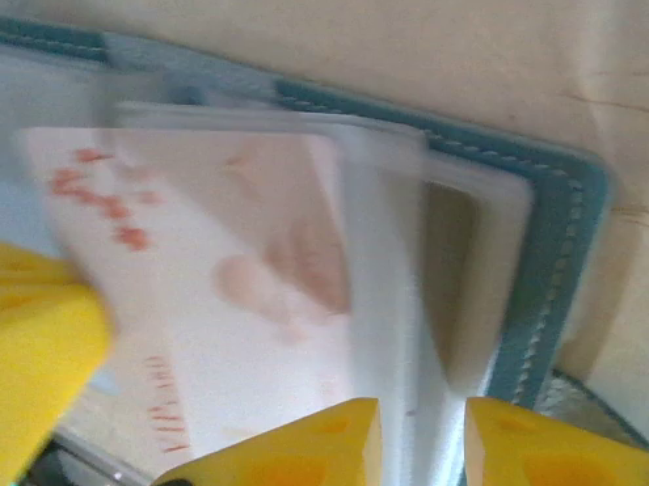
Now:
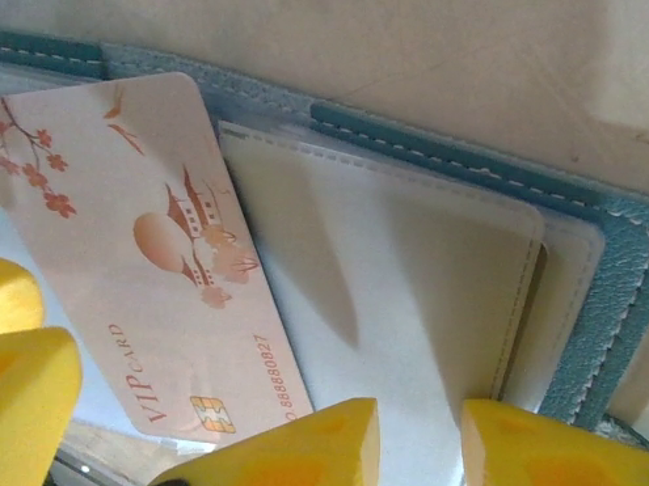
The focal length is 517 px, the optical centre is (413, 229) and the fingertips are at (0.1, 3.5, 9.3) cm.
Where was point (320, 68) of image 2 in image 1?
[286, 45]
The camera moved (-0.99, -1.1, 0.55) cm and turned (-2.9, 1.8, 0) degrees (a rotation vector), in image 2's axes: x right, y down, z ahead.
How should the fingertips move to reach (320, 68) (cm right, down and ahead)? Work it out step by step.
Match in image 1: (286, 45)
Lens distortion: small
Without the rotation = (286, 45) rotated by (2.9, -1.8, 0) degrees = (266, 13)
Shift in y = 13 - 68 = -55 px
Pixels from centre = 13 - 229 = -216 px
Depth = (focal length * move down - pixels from centre * move ahead) / shift = (517 * (-1.1) - (-216) * 0.55) / (-55) = (-568.7 - (-118.8)) / (-55) = -449.9 / (-55) = 8.2 cm
Right of the camera = (x - centre x) * depth / focal length = (320 - 413) * 8.2 / 517 = -1.5 cm
Down from the camera = (y - centre y) * depth / focal length = (68 - 229) * 8.2 / 517 = -2.6 cm
Offset = (right, down, depth) - fingertips = (-1.5, -2.6, 8.2) - (0.1, 3.5, 9.3) = (-1.6, -6.1, -1.1) cm
Is that point where the fingertips would close? no
